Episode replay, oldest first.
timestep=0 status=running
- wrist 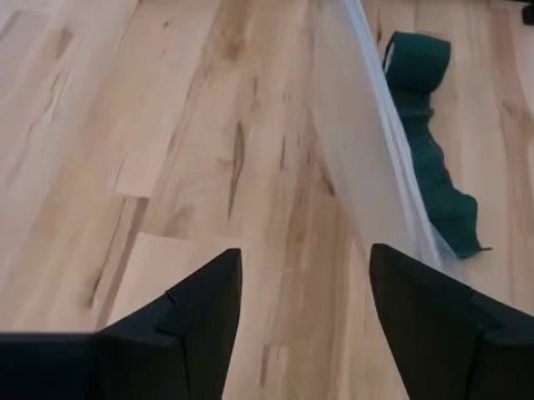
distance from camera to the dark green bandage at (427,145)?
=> 32.6 cm
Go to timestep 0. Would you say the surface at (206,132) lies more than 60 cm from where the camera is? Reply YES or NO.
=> NO
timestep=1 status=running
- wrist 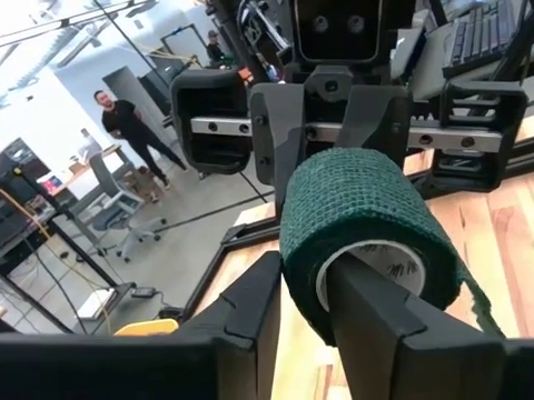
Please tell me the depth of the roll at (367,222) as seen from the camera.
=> 9.6 cm
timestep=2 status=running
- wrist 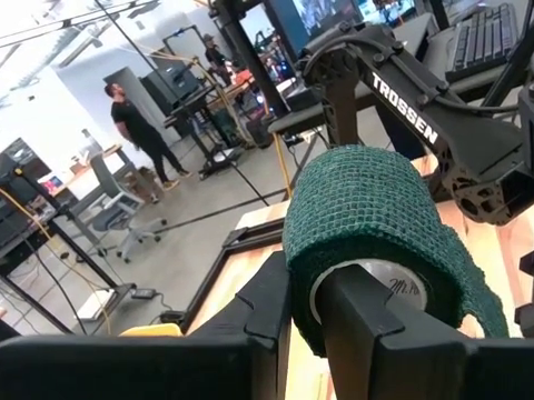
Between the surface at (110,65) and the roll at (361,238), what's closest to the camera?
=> the roll at (361,238)
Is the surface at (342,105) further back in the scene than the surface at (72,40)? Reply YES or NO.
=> NO
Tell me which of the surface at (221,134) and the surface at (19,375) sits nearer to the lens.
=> the surface at (19,375)
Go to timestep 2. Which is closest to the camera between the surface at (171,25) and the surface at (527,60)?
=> the surface at (527,60)
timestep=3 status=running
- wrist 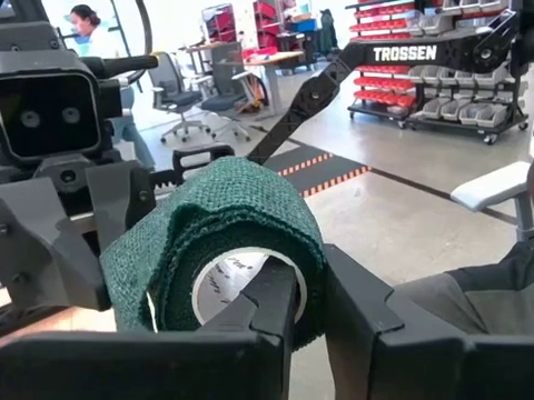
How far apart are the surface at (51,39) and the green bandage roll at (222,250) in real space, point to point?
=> 19.4 cm
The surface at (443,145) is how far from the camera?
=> 308.0 cm
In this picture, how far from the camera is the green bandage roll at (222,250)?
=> 9.6 cm
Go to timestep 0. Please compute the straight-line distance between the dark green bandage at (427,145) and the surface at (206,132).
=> 20.4 cm
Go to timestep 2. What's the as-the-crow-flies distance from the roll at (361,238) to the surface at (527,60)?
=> 54.7 cm
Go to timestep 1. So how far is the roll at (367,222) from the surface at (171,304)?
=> 265.8 cm
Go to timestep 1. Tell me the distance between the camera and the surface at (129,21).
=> 434.3 cm
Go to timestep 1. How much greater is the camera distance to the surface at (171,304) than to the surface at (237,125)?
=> 234.1 cm
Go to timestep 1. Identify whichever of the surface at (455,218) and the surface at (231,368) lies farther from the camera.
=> the surface at (455,218)
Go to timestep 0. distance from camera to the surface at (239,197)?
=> 30.8 cm
